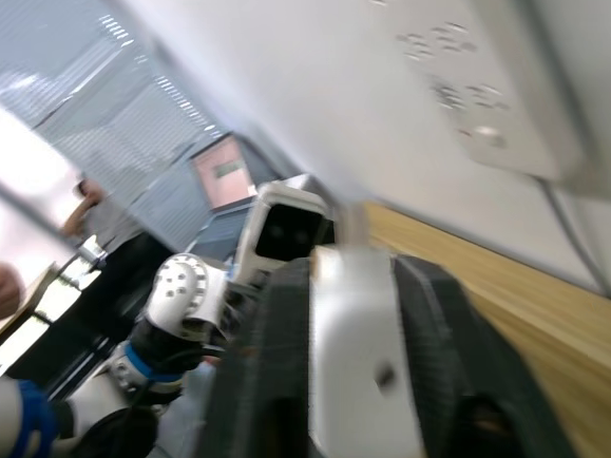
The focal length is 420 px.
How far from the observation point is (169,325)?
1.172ft

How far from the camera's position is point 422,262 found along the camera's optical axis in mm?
91

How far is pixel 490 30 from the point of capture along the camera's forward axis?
6.99 inches

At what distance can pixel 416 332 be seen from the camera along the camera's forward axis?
7.8cm

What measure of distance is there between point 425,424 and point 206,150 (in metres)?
1.330

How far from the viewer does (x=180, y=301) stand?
35.1 centimetres

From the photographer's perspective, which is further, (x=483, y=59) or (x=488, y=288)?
(x=488, y=288)

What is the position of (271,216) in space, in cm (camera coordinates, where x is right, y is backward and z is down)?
(-2.2, -27.6, -0.8)

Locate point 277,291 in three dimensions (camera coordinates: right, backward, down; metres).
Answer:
(-0.005, -0.078, 0.012)

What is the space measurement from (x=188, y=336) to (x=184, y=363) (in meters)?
0.033

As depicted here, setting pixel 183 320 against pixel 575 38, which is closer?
pixel 575 38

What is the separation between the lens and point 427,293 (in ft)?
0.252

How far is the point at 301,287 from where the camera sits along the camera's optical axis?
80 millimetres

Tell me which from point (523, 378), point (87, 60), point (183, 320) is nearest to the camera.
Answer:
point (523, 378)

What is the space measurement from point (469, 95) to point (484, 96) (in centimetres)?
1.0

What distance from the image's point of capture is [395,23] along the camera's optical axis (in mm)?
218

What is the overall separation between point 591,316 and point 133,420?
1.248ft

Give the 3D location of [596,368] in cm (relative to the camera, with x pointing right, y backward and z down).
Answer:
(19.9, -27.5, 9.6)

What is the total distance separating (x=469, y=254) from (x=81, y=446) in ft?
1.251

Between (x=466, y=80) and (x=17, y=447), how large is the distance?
0.388 m

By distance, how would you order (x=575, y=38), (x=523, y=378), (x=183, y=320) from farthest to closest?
(x=183, y=320)
(x=575, y=38)
(x=523, y=378)

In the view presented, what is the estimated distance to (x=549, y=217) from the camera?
0.319 m

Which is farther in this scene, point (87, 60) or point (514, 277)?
point (87, 60)
